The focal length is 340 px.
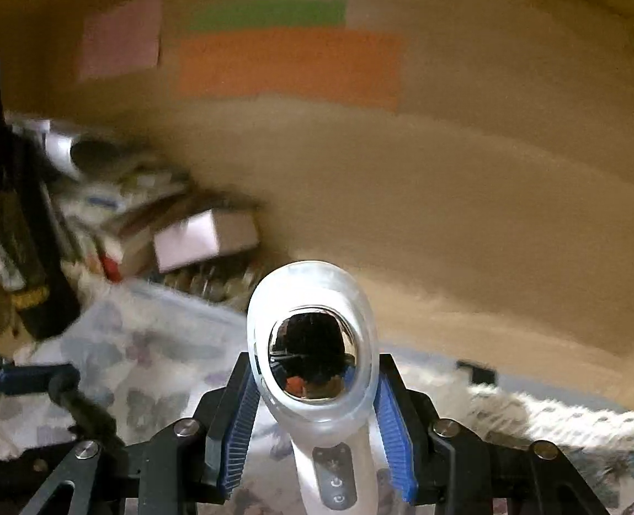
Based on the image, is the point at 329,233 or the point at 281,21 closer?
the point at 281,21

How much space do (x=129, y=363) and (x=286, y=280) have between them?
0.739 feet

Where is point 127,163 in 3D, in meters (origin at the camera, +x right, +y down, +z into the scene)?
(-0.194, -0.100, 0.303)

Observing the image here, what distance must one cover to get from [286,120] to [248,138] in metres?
0.042

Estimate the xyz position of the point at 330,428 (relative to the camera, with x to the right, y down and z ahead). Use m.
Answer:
(0.005, 0.057, 0.104)

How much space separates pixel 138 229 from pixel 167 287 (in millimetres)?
59

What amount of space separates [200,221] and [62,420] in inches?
8.01

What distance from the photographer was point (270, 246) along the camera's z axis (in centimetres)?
34.1

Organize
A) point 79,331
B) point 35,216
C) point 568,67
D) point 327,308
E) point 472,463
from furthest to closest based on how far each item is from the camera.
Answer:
point 79,331 → point 35,216 → point 568,67 → point 327,308 → point 472,463

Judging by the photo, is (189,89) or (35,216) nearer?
(35,216)

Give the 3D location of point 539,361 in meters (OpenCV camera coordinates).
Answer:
(0.231, 0.104, 0.286)

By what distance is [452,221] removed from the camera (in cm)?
26.5

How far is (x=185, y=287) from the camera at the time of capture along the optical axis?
28.5 centimetres

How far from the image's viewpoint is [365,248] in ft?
1.003

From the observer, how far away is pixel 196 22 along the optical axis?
251 mm

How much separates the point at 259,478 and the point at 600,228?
1.068 feet

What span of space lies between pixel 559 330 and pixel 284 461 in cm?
27.7

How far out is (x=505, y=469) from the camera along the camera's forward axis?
0.193 feet

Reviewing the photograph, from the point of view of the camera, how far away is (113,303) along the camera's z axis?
286mm

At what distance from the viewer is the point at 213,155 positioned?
0.315 metres

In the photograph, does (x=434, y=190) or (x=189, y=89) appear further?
(x=189, y=89)

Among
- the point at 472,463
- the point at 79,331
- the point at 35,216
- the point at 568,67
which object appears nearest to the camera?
the point at 472,463

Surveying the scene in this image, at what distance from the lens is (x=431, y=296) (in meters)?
0.303
